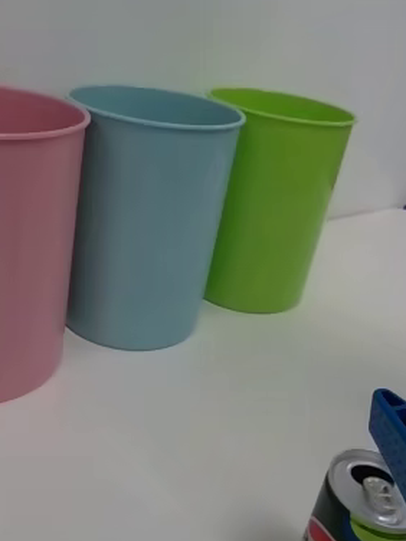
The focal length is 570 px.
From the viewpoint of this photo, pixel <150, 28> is 573 mm away.
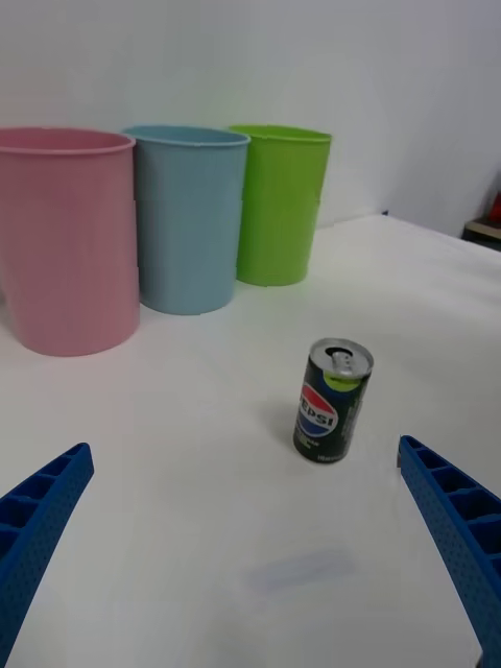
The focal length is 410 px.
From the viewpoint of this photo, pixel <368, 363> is 331 mm away.
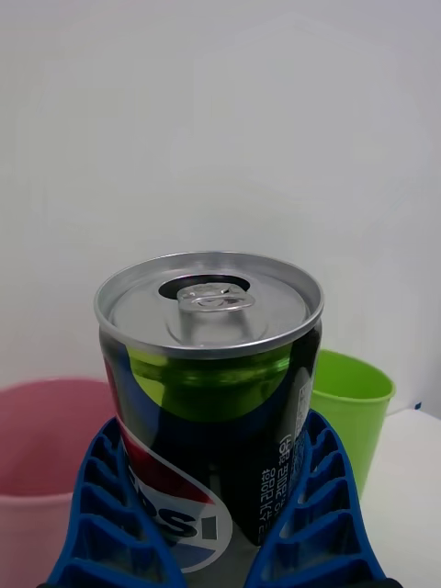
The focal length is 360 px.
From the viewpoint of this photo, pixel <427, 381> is 889 mm away.
